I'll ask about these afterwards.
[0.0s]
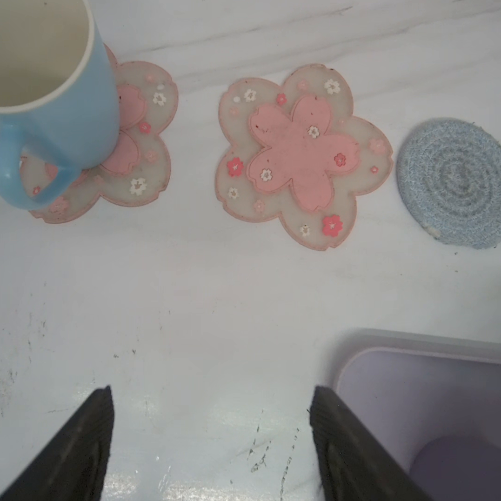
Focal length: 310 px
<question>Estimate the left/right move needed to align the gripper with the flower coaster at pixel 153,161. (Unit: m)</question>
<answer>That's 0.050 m left.</answer>
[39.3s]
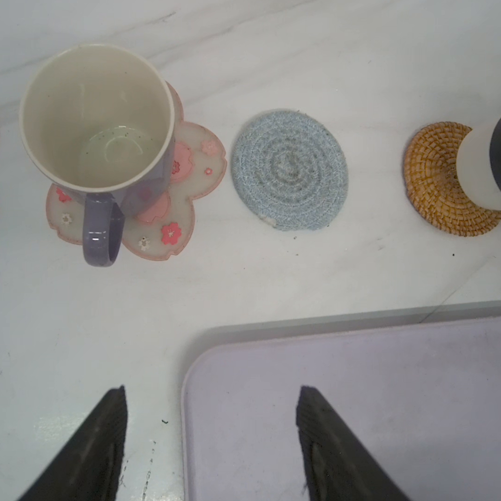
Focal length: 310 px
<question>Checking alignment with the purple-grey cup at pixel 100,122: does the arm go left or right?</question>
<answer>It's left for the purple-grey cup at pixel 100,122.</answer>
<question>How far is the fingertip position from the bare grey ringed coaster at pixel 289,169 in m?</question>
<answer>0.221 m.</answer>
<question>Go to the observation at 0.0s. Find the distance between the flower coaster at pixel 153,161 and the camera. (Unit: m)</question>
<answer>Approximately 0.257 m.</answer>
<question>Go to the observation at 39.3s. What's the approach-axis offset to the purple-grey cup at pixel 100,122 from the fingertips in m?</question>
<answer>It's 0.199 m.</answer>
